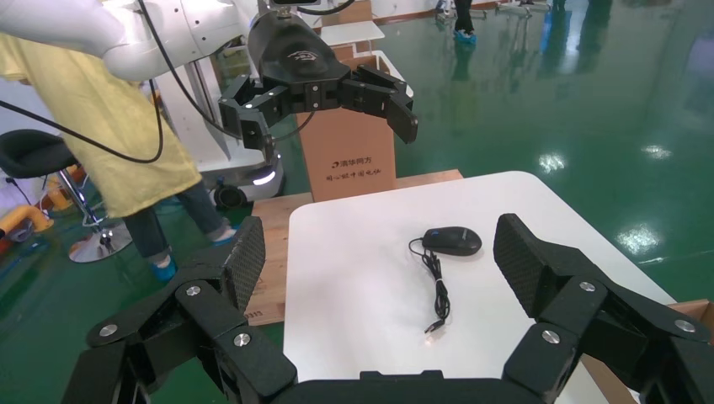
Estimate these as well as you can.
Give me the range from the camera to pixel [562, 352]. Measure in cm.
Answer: Depth: 8 cm.
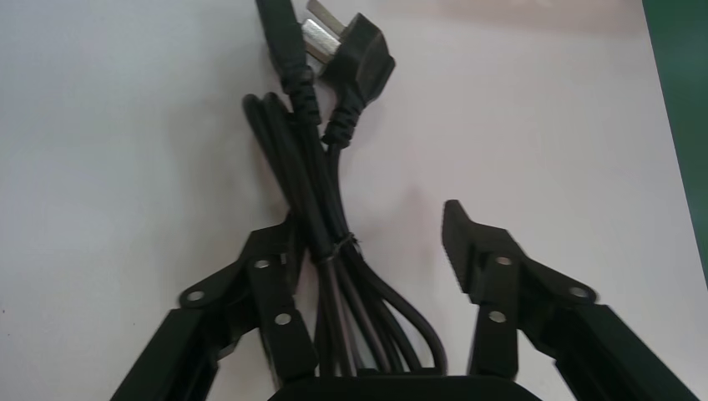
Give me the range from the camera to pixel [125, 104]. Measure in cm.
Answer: Depth: 16 cm.
